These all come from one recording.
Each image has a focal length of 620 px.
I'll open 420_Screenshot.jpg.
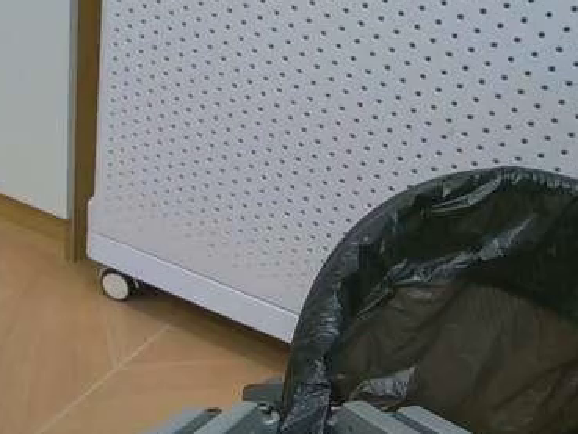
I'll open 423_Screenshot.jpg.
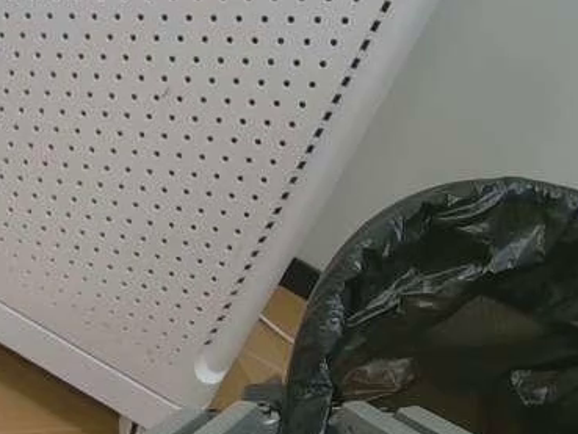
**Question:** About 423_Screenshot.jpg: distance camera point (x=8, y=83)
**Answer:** approximately 49.4 cm

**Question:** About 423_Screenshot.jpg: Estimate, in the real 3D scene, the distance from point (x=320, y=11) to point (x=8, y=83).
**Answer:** approximately 25.7 cm

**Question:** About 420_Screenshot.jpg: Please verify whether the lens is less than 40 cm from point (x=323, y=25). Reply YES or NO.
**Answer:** NO

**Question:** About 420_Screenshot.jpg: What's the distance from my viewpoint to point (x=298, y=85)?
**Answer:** approximately 62.0 cm

